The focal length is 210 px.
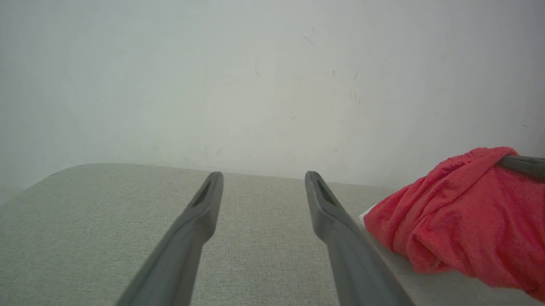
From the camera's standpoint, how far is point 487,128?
2.194 feet

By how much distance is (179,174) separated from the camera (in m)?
0.45

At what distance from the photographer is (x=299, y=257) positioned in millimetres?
270

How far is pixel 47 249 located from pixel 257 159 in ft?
1.53

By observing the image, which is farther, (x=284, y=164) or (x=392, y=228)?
(x=284, y=164)

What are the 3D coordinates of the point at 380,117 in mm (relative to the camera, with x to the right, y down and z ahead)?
(321, -90, 618)

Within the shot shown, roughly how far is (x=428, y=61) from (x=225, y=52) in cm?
55.0

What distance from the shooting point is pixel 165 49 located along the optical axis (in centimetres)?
50.2

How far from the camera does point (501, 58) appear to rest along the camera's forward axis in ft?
1.91

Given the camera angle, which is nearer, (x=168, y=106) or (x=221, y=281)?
(x=221, y=281)

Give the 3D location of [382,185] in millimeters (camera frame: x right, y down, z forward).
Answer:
(379, 130, 717)

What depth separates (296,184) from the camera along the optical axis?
462mm

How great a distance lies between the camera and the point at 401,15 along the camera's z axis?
0.52 metres

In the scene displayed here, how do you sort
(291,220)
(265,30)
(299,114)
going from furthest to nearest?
(299,114), (265,30), (291,220)

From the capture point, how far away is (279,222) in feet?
1.07

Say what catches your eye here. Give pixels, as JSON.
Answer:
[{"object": "garment", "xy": [459, 221]}]

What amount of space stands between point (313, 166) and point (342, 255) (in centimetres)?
60.2

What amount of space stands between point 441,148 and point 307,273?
690 mm
